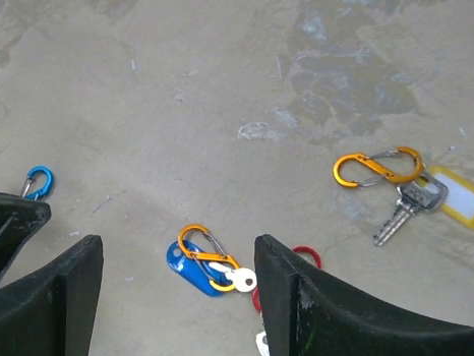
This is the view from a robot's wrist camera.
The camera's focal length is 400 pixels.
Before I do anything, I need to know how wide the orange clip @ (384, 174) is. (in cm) 2.0 cm
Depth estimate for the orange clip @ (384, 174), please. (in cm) 24.5 cm
